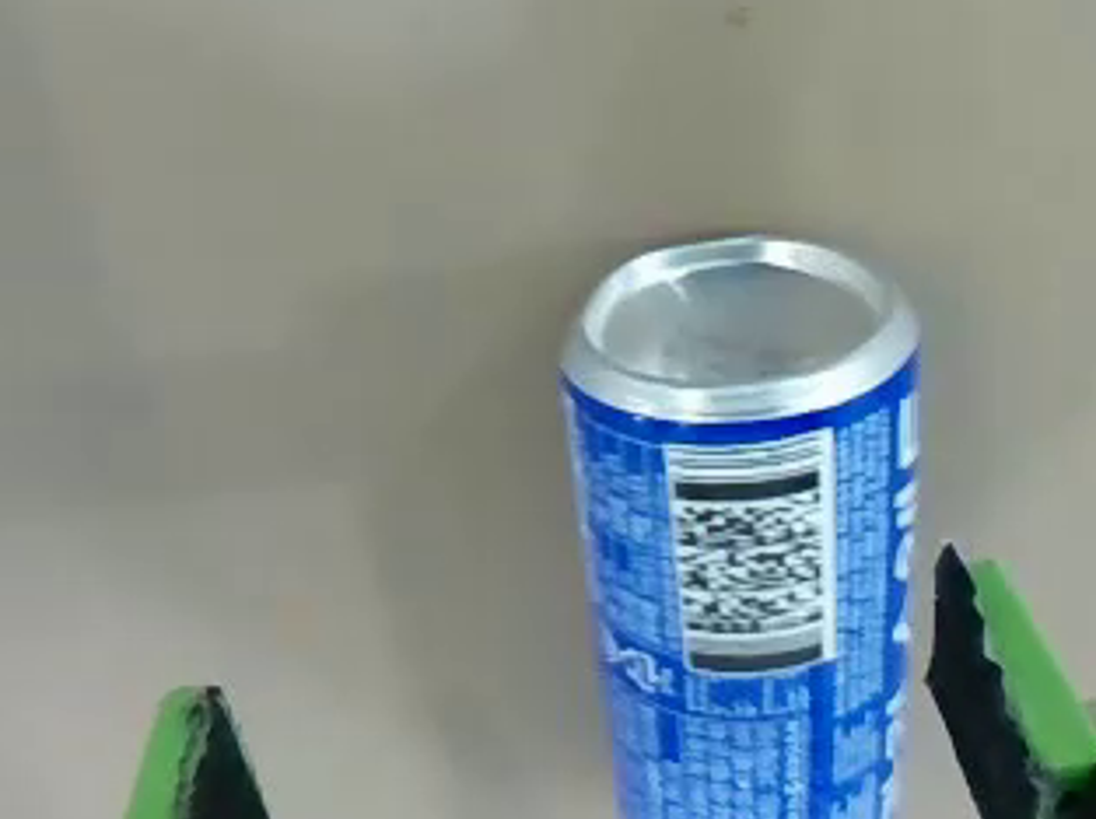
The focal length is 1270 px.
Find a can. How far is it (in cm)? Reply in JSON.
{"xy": [747, 365], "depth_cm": 17.0}
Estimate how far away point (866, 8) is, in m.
0.186
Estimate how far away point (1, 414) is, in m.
0.225
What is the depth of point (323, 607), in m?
0.240
